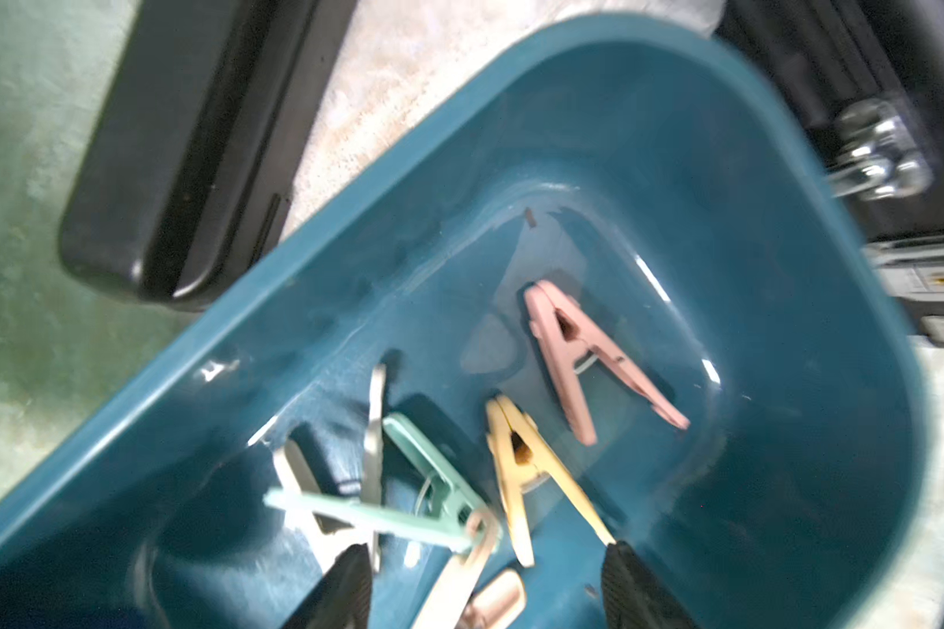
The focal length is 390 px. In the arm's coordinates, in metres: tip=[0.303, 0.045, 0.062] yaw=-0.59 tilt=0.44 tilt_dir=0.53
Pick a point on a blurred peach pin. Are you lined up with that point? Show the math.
Blurred peach pin: pixel (462, 611)
Going straight down, the gripper lands at: (457, 487)
Error right in the picture ≈ 0.004 m
Error up in the picture ≈ -0.050 m
Picture right, in the arm's axes = (cos(yaw), sin(yaw)) = (cos(-0.59), sin(-0.59)) = (0.831, -0.556)
Picture up, in the arm's axes = (-sin(yaw), cos(yaw)) = (0.556, 0.831)
Move = error right × picture right + error up × picture up = 0.004 × (0.831, -0.556) + (-0.050) × (0.556, 0.831) = (-0.024, -0.044) m
Target = tip + move = (0.303, 0.045) + (-0.024, -0.044) = (0.279, 0.001) m
Length of the move = √((-0.024)² + (-0.044)²) = 0.050 m
Lined up (within 0.02 m)? 0.050 ≥ 0.02, so no
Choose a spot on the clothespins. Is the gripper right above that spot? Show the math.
Clothespins: pixel (521, 475)
Going straight down, the gripper lands at: (457, 487)
Error right in the picture ≈ 0.025 m
Error up in the picture ≈ 0.001 m
Picture right, in the arm's axes = (cos(yaw), sin(yaw)) = (cos(-0.59), sin(-0.59)) = (0.831, -0.556)
Picture up, in the arm's axes = (-sin(yaw), cos(yaw)) = (0.556, 0.831)
Move = error right × picture right + error up × picture up = 0.025 × (0.831, -0.556) + 0.001 × (0.556, 0.831) = (0.021, -0.013) m
Target = tip + move = (0.303, 0.045) + (0.021, -0.013) = (0.324, 0.032) m
Length of the move = √(0.021² + (-0.013)²) = 0.025 m
Lined up (within 0.02 m)? 0.025 ≥ 0.02, so no
